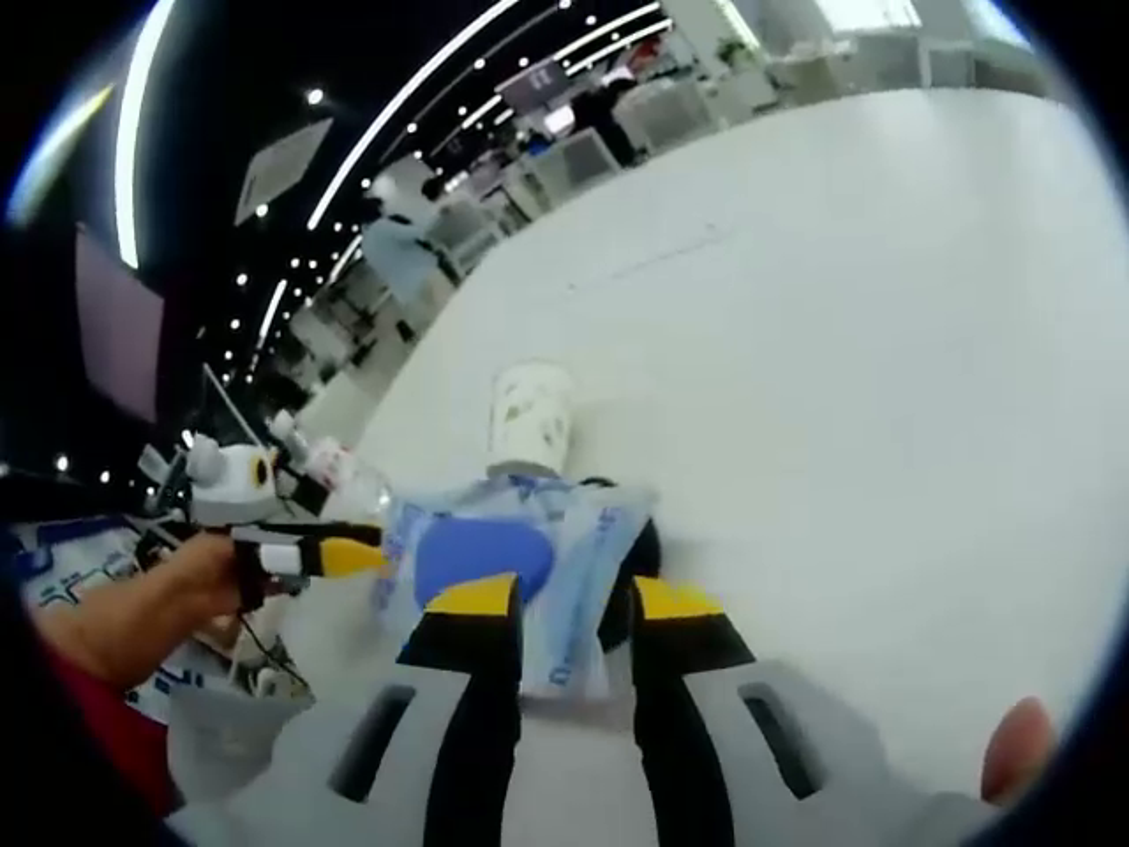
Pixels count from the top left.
To grasp the paper cup, the gripper must open about 54 millimetres.
Seen from the camera, the paper cup lies at a depth of 250 millimetres.
